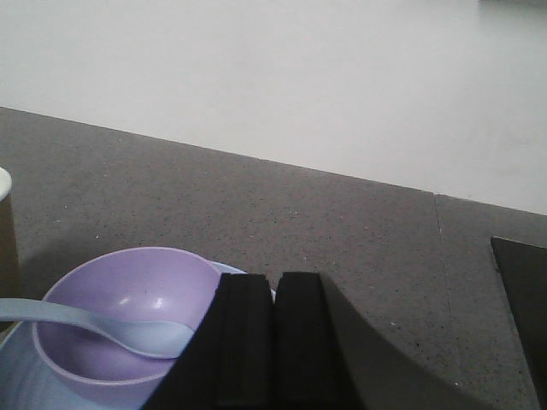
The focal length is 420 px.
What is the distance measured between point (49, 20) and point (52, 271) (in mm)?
462

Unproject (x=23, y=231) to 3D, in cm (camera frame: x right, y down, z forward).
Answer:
(-27.1, 4.5, 46.6)

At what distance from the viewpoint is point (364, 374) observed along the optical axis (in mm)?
70

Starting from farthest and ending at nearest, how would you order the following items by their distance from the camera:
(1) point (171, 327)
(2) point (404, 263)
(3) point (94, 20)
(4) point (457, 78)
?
(3) point (94, 20) > (4) point (457, 78) > (2) point (404, 263) > (1) point (171, 327)

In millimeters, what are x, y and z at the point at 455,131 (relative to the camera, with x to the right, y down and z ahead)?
(253, -82, 592)

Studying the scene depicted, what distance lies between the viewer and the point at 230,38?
2.023 ft

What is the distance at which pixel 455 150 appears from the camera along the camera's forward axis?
603 mm

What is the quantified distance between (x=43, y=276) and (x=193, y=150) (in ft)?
1.085

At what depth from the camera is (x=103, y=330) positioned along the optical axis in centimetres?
30.6

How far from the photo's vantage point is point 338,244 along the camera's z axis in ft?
1.642

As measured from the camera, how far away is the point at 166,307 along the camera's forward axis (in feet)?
1.195

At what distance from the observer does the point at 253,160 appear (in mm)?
680

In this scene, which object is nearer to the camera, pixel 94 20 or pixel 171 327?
pixel 171 327

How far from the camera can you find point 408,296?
1.423ft

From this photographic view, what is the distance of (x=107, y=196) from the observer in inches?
21.49

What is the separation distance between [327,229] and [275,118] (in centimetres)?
21.3

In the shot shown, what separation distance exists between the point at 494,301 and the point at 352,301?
15.1 centimetres

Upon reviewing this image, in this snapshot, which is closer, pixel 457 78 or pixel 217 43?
pixel 457 78

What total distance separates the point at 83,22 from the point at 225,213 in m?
0.398

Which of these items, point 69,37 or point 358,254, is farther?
point 69,37

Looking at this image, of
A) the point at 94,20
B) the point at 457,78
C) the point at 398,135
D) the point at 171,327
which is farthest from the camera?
the point at 94,20

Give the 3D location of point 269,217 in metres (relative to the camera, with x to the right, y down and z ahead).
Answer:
(-0.004, 0.034, 0.538)

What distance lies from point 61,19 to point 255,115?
342 millimetres
